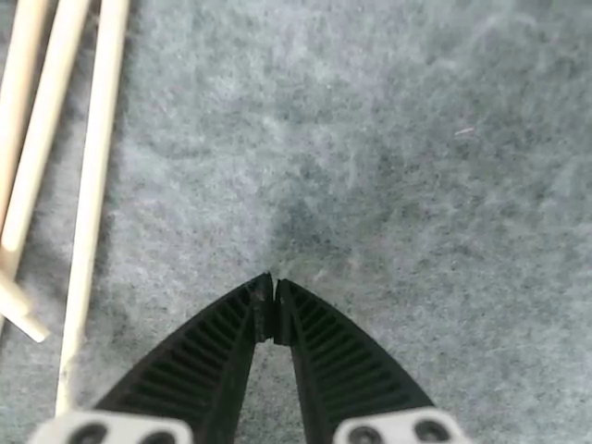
pixel (425, 431) vs pixel (526, 70) farther = pixel (526, 70)
pixel (80, 425) vs pixel (419, 65) farther = pixel (419, 65)
estimated depth of pixel (174, 149) = 115 mm
pixel (419, 65) / pixel (84, 22) distance = 85 mm
pixel (84, 22) depth from viewpoint = 104 mm
camera-to-pixel (371, 95) distance = 111 mm
